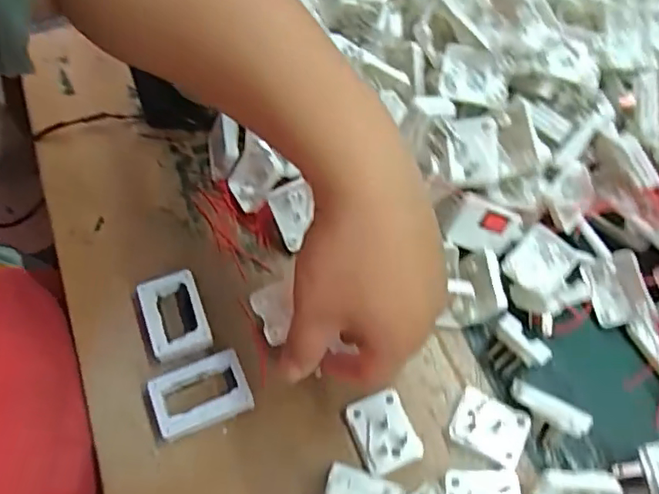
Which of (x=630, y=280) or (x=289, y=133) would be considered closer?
(x=289, y=133)

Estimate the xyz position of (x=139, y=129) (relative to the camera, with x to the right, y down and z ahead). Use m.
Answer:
(-0.166, -0.103, 0.498)

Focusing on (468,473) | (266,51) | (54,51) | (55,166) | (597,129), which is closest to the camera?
(266,51)

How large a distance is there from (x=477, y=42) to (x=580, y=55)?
82 mm

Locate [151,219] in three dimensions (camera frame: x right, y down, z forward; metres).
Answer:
(-0.140, -0.022, 0.450)

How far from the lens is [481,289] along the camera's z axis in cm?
42.4

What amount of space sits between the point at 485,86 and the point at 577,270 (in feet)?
0.495

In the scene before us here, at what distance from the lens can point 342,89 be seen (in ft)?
0.833

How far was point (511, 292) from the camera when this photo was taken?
420 millimetres

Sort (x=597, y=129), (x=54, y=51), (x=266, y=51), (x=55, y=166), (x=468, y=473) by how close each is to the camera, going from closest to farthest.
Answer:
(x=266, y=51) < (x=468, y=473) < (x=597, y=129) < (x=55, y=166) < (x=54, y=51)

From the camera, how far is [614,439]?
15.61 inches

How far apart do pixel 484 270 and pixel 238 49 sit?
0.806 feet

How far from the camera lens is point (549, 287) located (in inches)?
15.99

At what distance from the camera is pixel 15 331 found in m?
0.326

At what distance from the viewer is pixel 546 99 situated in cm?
43.1

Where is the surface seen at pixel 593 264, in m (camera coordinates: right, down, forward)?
(0.199, 0.013, 0.431)

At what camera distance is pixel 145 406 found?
375mm

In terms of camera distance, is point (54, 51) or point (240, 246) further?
point (54, 51)

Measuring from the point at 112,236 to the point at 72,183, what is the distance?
0.063 metres

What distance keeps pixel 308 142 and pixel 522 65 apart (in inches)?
8.73

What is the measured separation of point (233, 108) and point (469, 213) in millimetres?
194

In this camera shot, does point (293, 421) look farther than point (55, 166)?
No

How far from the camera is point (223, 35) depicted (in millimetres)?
270
